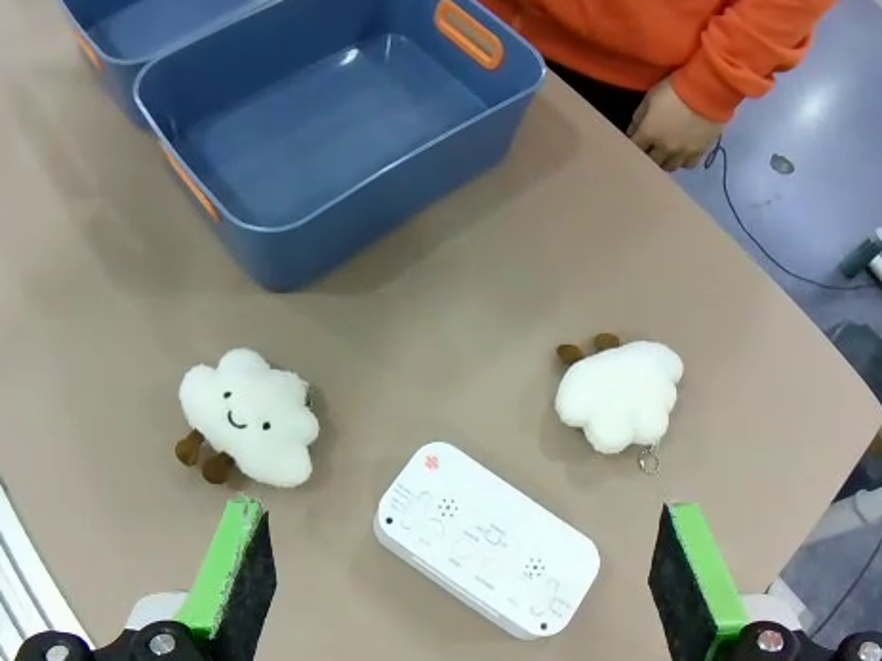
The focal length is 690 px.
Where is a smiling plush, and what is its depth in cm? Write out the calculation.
Location: (246, 420)
Edge pixels: (245, 473), (252, 351)
Apparent span = √((252 - 245)² + (473 - 351)²) = 122 px
Actual span ≈ 8.1 cm
Depth = focal length × actual span / apparent span = 690 × 8.1 / 122 = 45.8 cm
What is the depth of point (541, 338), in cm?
51.4
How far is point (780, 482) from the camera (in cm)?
48.9
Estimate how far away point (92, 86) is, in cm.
57.0
